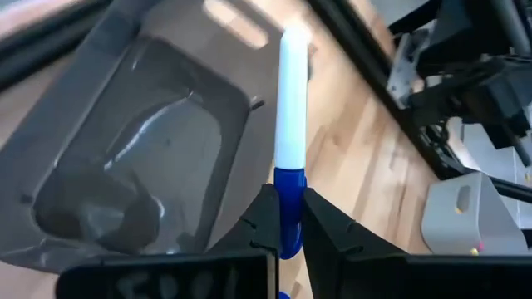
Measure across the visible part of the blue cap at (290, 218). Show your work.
Real size: about 3.2 cm
Edges: (290, 169), (290, 257)
Apparent size = 257 - 169 = 88 px
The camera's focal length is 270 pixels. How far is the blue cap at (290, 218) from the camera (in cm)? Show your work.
Distance from the camera = focal length * real size / apparent size = 270 * 3.2 / 88 = 9.8 cm
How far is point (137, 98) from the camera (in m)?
0.22
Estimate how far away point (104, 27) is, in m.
0.18
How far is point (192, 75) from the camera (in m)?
0.25
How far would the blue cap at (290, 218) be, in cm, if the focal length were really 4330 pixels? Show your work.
Distance from the camera = focal length * real size / apparent size = 4330 * 3.2 / 88 = 157.5 cm
